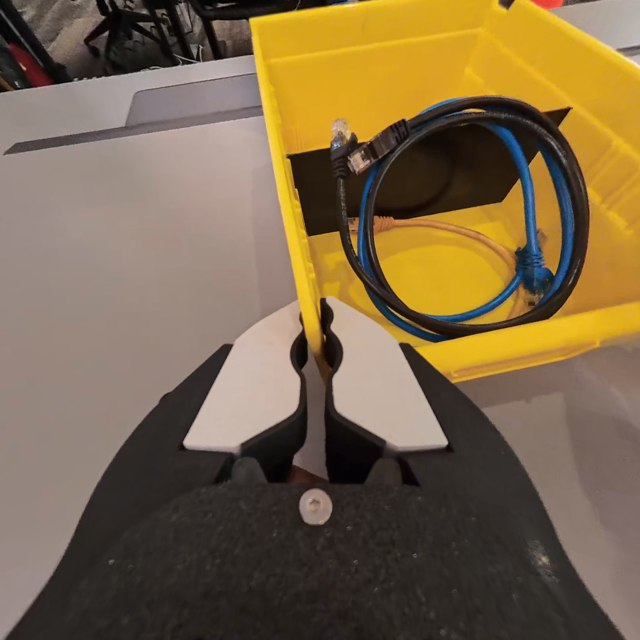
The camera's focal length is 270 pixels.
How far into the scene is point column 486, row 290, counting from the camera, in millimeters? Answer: Roughly 207 mm from the viewpoint.
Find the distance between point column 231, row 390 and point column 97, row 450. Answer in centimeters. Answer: 17.0 cm
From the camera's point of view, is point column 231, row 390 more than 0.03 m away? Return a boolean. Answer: true
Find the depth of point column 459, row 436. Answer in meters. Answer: Maybe 0.065 m.
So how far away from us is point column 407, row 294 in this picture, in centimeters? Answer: I'd estimate 21.1 cm.
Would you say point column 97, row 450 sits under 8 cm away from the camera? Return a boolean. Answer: false
